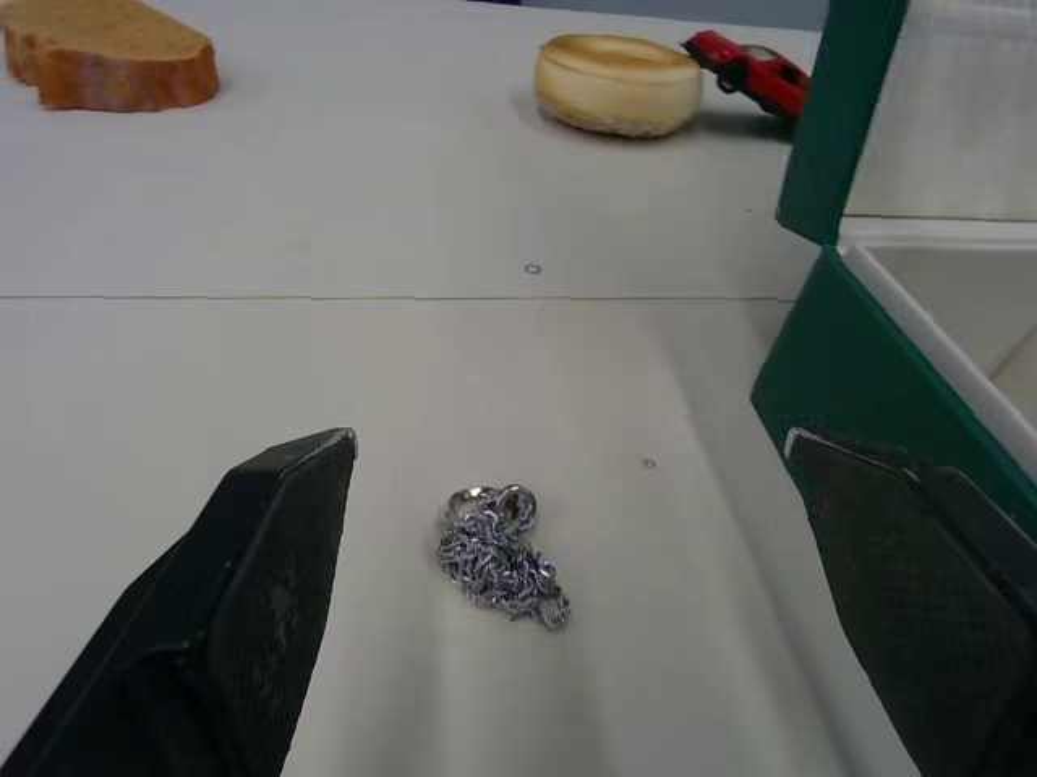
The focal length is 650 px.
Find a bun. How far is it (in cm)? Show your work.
Location: (618, 84)
Endpoints: (535, 74), (700, 95)
Apparent size = sqrt((700 - 535)**2 + (95 - 74)**2) = 166 px
Actual size ~ 9.0 cm
Distance from the camera = focal length * actual size / apparent size = 650 * 9.0 / 166 = 35.2 cm
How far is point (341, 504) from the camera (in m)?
0.096
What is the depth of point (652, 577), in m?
0.159
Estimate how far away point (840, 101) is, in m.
0.163
